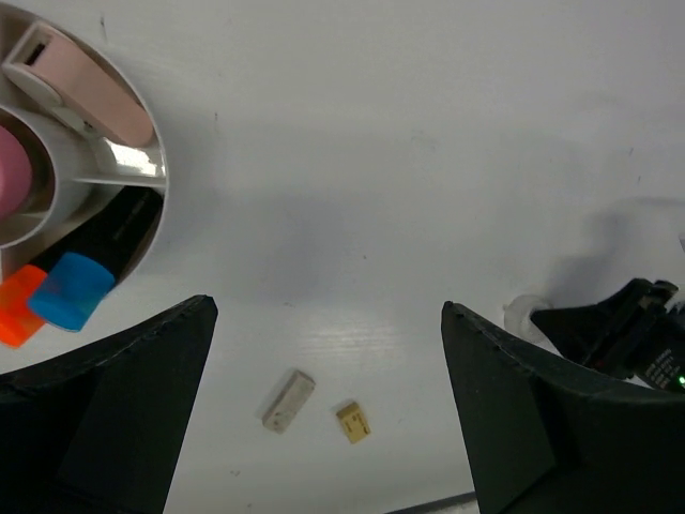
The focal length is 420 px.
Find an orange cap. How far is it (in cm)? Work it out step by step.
Location: (19, 323)
Edge pixels: (20, 345), (24, 266)
Size in the image = sqrt((24 - 20)^2 + (345 - 266)^2) = 79 px
True size ≈ 3.7 cm
Depth = focal length * true size / size in the image = 420 * 3.7 / 79 = 19.7 cm
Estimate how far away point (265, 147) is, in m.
0.32
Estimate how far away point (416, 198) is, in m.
0.37
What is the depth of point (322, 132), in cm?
33.0
